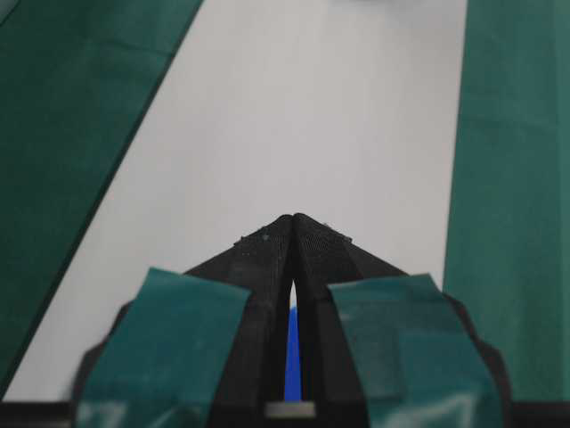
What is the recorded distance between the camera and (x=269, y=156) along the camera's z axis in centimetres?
38.8

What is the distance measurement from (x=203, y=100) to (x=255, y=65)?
5.2 cm

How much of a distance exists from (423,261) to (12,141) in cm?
29.4

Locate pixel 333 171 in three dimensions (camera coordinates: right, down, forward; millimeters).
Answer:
(39, -26, 382)

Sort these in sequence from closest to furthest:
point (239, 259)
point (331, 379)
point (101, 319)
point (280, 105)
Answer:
point (331, 379) < point (239, 259) < point (101, 319) < point (280, 105)

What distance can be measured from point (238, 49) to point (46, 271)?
0.223 metres

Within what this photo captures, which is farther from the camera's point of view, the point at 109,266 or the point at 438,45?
the point at 438,45

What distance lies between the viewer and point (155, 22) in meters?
0.480

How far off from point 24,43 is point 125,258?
0.763 feet

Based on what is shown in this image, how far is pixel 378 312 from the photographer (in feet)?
0.273

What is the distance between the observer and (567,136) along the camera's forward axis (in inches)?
16.57

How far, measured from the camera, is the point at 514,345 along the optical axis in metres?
0.329

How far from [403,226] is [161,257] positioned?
0.500 feet

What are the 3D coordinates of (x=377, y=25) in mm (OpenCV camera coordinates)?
(85, -153, 468)

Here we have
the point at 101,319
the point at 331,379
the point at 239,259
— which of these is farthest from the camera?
the point at 101,319

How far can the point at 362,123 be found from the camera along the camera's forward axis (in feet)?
1.340

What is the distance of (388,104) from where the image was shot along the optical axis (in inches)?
16.51

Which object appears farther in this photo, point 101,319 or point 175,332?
point 101,319

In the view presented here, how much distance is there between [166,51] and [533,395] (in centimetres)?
35.9

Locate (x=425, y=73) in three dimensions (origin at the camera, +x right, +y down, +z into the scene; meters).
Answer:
(0.117, -0.106, 0.440)

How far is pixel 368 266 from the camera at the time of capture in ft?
0.347

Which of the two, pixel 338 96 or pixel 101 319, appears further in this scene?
pixel 338 96

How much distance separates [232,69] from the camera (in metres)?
0.436
